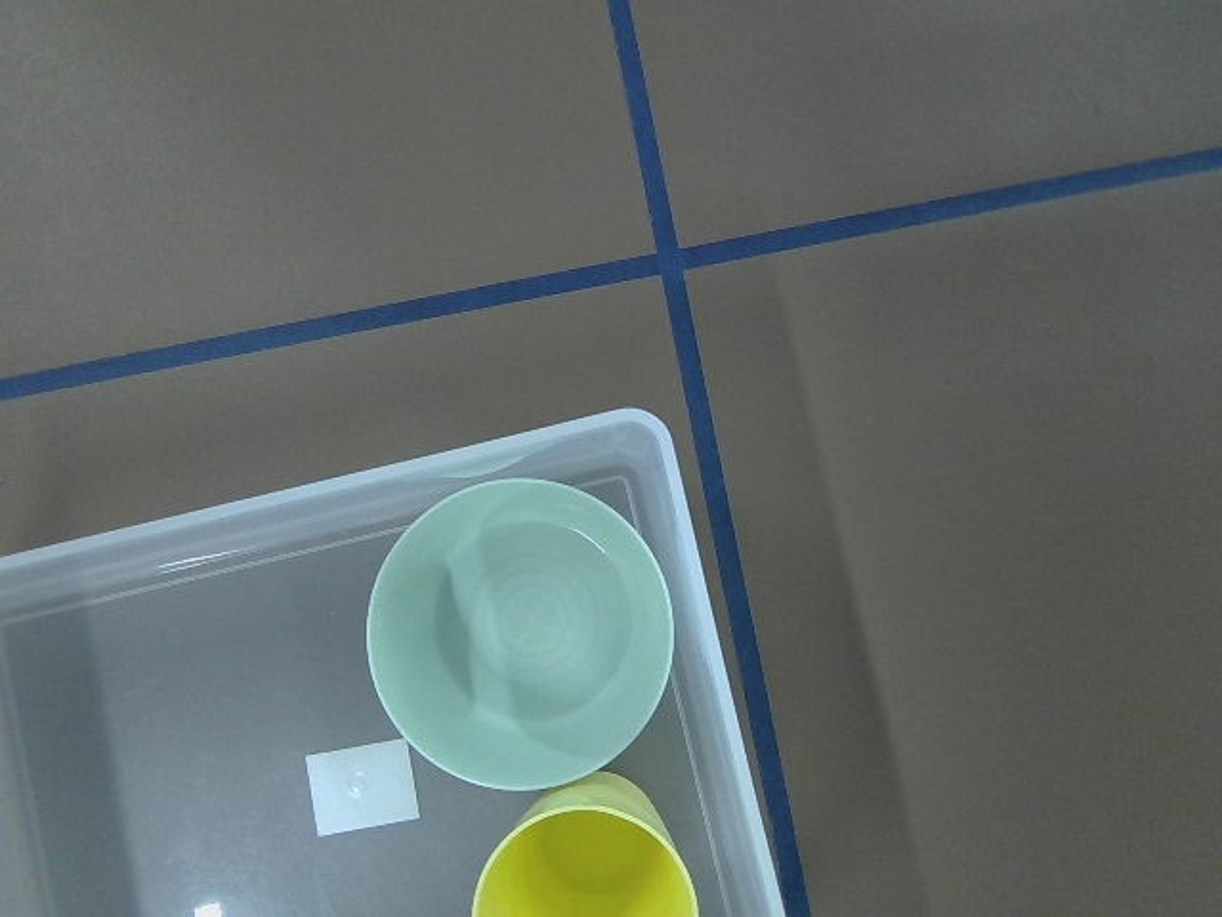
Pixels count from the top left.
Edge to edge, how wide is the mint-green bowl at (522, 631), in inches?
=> 4.8 in or so.
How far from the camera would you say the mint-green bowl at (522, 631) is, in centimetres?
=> 38.6 cm or so.
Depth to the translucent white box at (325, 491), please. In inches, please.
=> I'd estimate 11.8 in.
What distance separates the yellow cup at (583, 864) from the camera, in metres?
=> 0.378 m or so.
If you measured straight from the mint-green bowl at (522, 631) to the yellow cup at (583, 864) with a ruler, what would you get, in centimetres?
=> Close to 10.1 cm.
